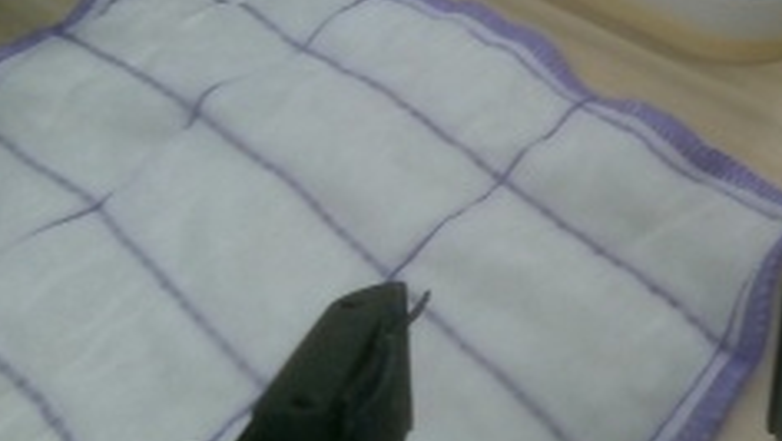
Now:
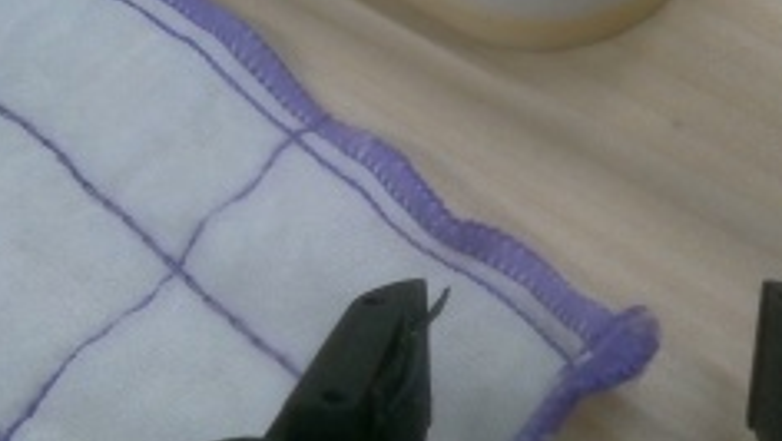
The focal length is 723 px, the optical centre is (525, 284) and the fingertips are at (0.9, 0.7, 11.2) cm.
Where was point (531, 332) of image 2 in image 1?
[759, 216]
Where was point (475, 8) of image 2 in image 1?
[702, 30]
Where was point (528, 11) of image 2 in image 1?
[742, 31]
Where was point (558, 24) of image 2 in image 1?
[759, 42]
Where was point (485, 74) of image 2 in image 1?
[708, 72]
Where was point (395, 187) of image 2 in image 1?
[662, 129]
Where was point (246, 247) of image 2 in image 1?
[554, 166]
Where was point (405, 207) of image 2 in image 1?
[670, 140]
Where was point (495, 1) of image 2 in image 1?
[719, 24]
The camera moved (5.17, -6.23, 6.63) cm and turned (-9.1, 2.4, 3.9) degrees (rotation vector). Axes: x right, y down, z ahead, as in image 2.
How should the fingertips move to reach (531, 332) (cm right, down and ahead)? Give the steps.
Match in image 1: (759, 216)
Lens distortion: small
Without the rotation = (759, 216) rotated by (9.1, -2.4, -3.9) degrees = (723, 84)
Shift in y = 84 - 332 = -248 px
Pixels from centre = 84 - 284 = -200 px
Depth = (focal length × move down - pixels from centre × move ahead) / shift = (723 × (-6.23) - (-200) × 6.63) / (-248) = (-4504.29 - (-1326)) / (-248) = -3178.29 / (-248) = 12.8 cm
Right of the camera = (x - centre x) × depth / focal length = (531 - 525) × 12.8 / 723 = 0.1 cm
Down from the camera = (y - centre y) × depth / focal length = (332 - 284) × 12.8 / 723 = 0.8 cm
From the fingertips = (right, down, depth) - fingertips = (0.1, 0.8, 12.8) - (0.9, 0.7, 11.2) = (-0.8, 0.1, 1.6) cm
Is that point where the fingertips would close? maybe
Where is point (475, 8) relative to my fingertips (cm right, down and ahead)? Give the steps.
Match in image 1: (702, 30)
Lens distortion: small
Without the rotation = (702, 30) rotated by (9.1, -2.4, -3.9) degrees = (659, -116)
Shift in x = 659 - 475 = 184 px
Pixels from centre = 659 - 525 = 134 px
Depth = (focal length × move right - pixels from centre × move ahead) / shift = (723 × 5.17 - 134 × 6.63) / 184 = (3737.91 - 888.42) / 184 = 2849.49 / 184 = 15.5 cm
Right of the camera = (x - centre x) × depth / focal length = (475 - 525) × 15.5 / 723 = -1.1 cm
Down from the camera = (y - centre y) × depth / focal length = (8 - 284) × 15.5 / 723 = -5.9 cm
From the fingertips = (right, down, depth) - fingertips = (-1.1, -5.9, 15.5) - (0.9, 0.7, 11.2) = (-2.0, -6.6, 4.3) cm
Is that point where the fingertips would close? no
